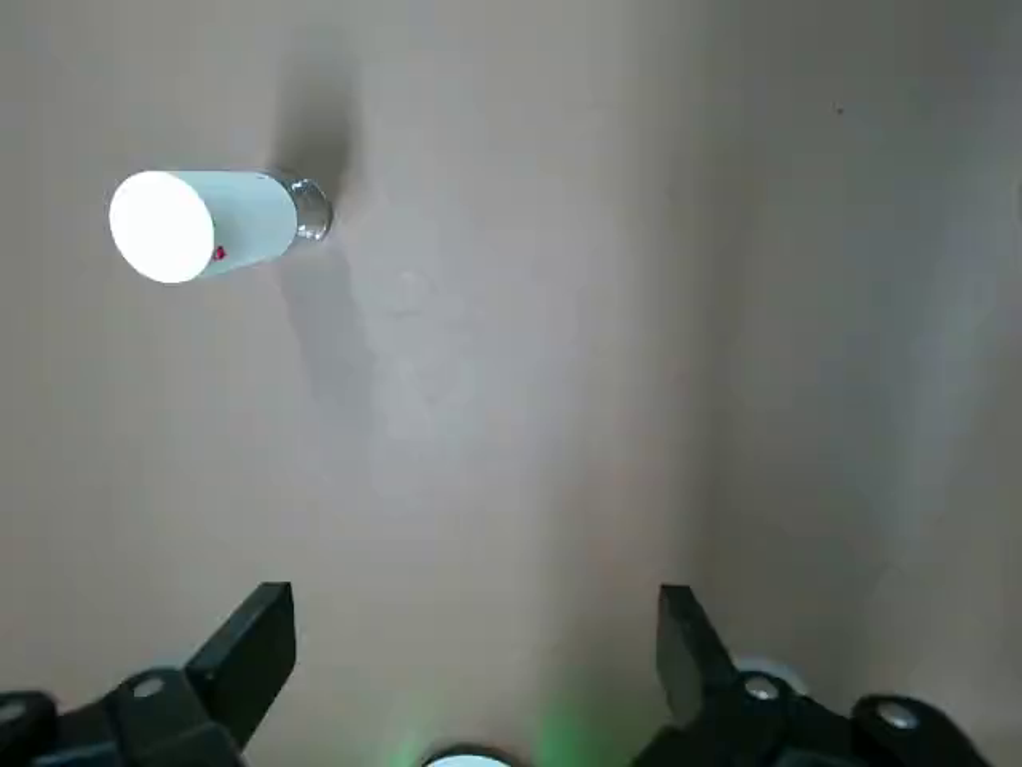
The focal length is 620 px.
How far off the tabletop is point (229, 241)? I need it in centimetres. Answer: Its height is 16.1 cm.
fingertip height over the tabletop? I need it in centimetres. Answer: The tips are 37.7 cm up.
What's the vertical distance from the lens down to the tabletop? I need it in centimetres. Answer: The camera is at 50.8 cm.
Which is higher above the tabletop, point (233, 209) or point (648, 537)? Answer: It's point (233, 209).
